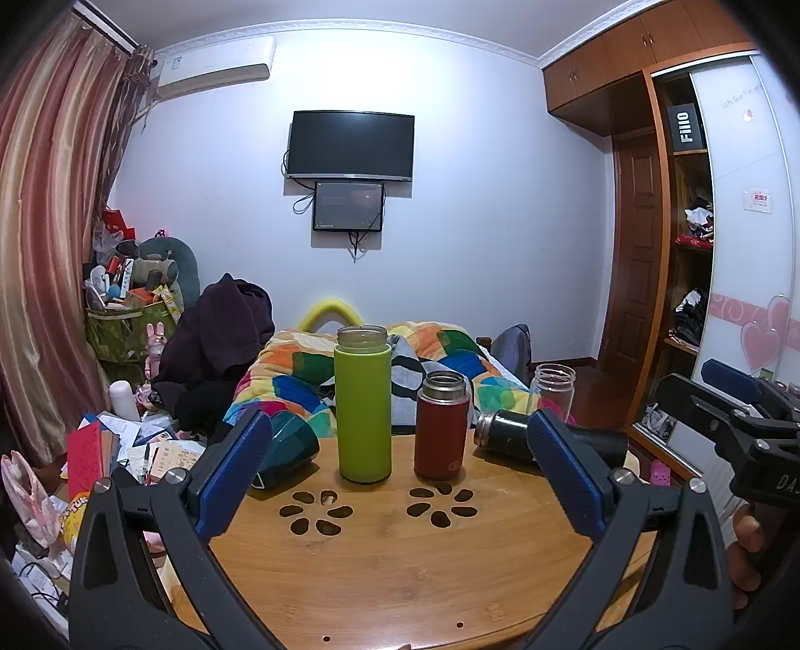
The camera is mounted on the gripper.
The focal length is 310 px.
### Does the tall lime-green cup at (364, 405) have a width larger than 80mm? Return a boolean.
False

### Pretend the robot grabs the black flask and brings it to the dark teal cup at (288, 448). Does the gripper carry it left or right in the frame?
Left

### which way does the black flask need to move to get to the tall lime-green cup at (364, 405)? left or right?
Left

